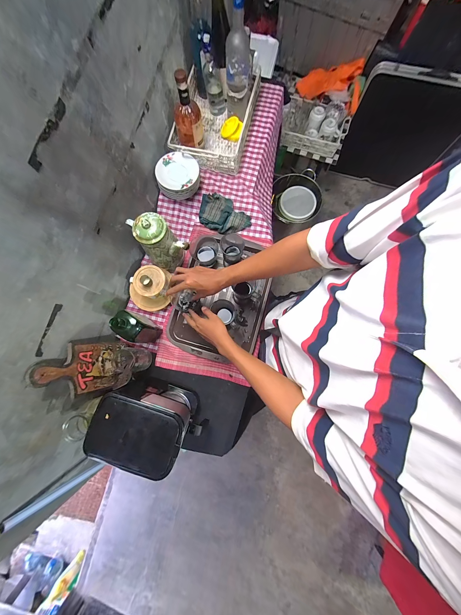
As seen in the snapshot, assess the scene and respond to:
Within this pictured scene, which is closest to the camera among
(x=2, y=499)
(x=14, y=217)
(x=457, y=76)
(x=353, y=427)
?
(x=353, y=427)

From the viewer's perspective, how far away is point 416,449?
181 millimetres

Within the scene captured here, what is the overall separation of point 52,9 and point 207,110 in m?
0.635

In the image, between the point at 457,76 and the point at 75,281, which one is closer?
the point at 75,281

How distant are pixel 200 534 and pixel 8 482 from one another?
1243 mm

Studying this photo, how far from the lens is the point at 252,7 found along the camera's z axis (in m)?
1.307

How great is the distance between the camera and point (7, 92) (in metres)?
0.330

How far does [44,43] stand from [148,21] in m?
0.400

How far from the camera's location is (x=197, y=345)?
0.732 m

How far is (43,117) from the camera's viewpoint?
1.256 ft

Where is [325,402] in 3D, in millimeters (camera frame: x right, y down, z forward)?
(126, 125, 284)

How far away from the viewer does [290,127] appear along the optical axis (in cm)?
120.7

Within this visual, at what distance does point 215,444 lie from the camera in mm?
678

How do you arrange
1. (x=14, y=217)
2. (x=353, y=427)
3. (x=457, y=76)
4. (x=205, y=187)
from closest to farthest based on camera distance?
1. (x=353, y=427)
2. (x=14, y=217)
3. (x=205, y=187)
4. (x=457, y=76)

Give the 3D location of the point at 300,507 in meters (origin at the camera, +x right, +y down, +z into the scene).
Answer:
(0.410, 1.181, 1.266)

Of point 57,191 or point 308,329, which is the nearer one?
point 308,329

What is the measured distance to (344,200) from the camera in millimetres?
1714

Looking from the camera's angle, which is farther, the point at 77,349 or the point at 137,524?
the point at 137,524

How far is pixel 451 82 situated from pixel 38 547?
12.954 feet

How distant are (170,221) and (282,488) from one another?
1.571 m

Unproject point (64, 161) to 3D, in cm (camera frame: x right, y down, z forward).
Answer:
(-34.1, -30.0, 44.2)

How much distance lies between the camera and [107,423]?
0.459 meters

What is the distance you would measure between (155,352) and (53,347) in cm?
28.7
